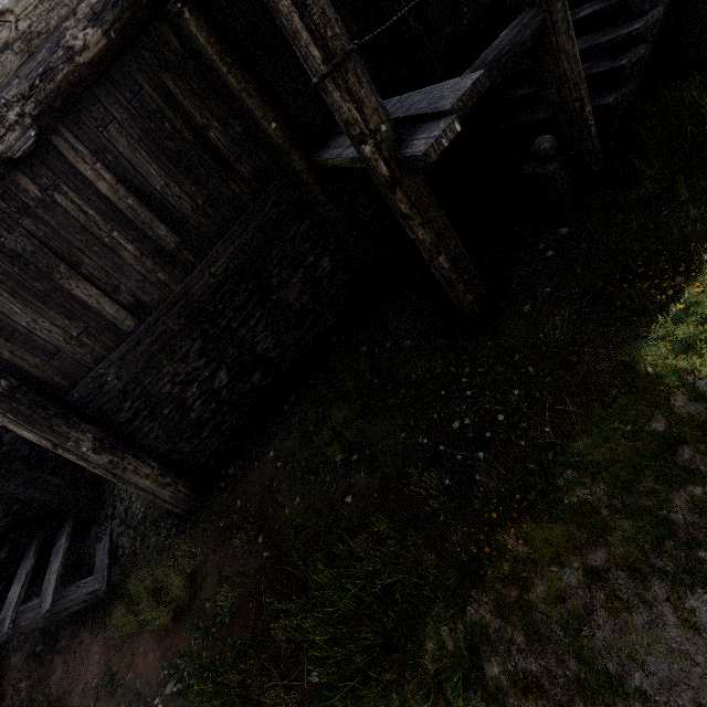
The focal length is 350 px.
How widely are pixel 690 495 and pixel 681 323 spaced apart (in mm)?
1554

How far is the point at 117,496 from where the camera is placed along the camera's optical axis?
7.50m

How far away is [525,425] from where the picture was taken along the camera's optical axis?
3523 mm

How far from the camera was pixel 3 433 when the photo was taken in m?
7.53

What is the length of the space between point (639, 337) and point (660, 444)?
1094 millimetres

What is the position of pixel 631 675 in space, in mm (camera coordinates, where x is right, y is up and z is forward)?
(1681, -1948, 2139)

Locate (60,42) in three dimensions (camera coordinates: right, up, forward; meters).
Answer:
(-3.08, 3.26, 3.71)

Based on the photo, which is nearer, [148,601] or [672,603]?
[672,603]

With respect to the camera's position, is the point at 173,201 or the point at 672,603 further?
the point at 173,201

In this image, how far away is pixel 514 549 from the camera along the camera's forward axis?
2932 mm

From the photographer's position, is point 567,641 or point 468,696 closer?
point 567,641

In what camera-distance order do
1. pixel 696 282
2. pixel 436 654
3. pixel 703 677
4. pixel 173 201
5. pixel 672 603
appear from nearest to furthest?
pixel 703 677, pixel 672 603, pixel 436 654, pixel 696 282, pixel 173 201

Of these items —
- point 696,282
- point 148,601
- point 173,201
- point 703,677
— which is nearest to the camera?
point 703,677

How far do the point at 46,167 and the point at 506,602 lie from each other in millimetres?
6362

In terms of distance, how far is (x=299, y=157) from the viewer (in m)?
5.05

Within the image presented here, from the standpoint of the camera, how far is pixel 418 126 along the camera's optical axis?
3.45 metres

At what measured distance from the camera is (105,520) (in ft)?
23.3

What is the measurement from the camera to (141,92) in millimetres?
4188

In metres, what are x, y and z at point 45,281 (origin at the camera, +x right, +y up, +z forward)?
(-3.82, 0.90, 4.39)

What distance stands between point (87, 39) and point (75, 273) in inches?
99.2

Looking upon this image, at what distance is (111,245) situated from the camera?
453cm

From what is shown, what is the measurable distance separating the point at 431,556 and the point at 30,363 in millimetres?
5419

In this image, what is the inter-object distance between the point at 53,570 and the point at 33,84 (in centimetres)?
750
